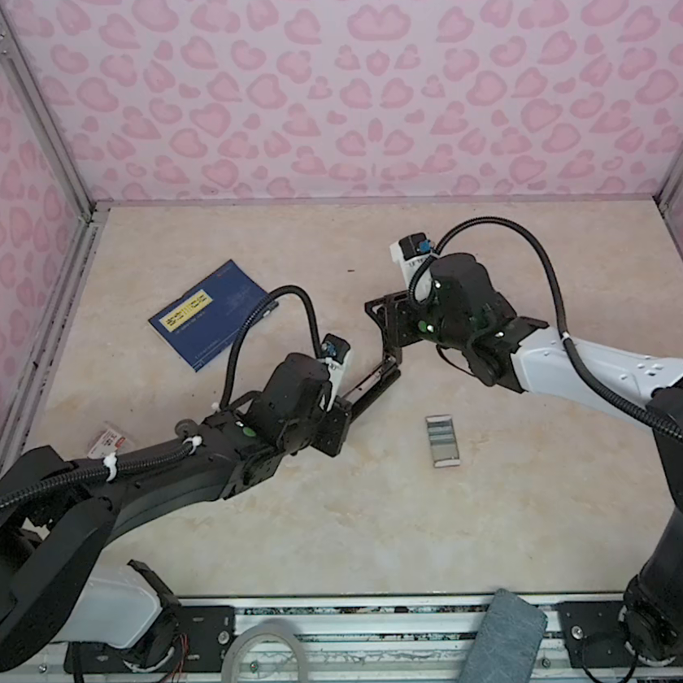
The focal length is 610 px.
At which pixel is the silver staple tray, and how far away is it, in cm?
(441, 435), 91.5 cm
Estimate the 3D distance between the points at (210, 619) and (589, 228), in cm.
93.2
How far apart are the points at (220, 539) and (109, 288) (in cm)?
49.7
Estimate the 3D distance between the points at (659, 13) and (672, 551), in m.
0.795
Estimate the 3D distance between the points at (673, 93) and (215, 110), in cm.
82.1
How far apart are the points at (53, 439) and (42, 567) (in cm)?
55.7
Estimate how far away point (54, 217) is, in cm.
116.4
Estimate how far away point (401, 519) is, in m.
0.844
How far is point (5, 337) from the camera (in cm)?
100.4
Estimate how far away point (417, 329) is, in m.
0.802
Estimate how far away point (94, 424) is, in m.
0.938
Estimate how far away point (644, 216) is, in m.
1.227
